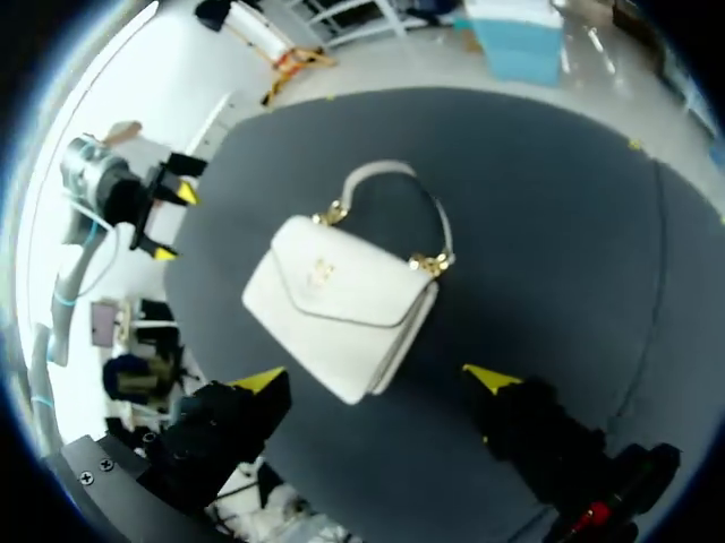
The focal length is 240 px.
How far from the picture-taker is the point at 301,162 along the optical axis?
386 mm

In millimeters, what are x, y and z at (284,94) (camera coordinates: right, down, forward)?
(-1091, -2313, 2164)

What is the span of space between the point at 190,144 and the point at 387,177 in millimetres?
2760

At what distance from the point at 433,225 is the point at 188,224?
31.65 inches

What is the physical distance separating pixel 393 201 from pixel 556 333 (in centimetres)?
23.4

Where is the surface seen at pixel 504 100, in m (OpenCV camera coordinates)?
(0.192, -0.265, 0.237)

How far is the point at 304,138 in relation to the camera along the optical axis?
0.406 meters

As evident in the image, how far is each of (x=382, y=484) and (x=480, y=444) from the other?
0.129 m

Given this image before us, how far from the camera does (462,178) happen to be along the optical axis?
0.248 metres

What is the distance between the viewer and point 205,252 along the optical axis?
0.497 m

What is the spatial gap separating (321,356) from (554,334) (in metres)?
0.224

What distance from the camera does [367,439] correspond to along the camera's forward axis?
0.764ft

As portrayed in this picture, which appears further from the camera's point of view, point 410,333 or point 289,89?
point 289,89

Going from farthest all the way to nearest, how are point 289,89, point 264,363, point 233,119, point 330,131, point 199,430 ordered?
point 289,89, point 233,119, point 330,131, point 264,363, point 199,430

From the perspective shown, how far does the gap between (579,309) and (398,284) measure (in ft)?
0.600

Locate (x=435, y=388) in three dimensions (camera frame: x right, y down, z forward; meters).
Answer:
(0.062, 0.107, 0.217)

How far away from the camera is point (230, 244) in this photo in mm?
436

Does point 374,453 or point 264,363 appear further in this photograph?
point 264,363

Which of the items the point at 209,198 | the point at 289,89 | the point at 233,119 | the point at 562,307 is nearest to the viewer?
the point at 562,307

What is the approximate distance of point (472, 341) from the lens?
0.695 feet

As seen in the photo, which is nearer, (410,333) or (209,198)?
(410,333)

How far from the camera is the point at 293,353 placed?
22.7cm

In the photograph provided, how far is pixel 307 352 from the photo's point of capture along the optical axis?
0.221 meters
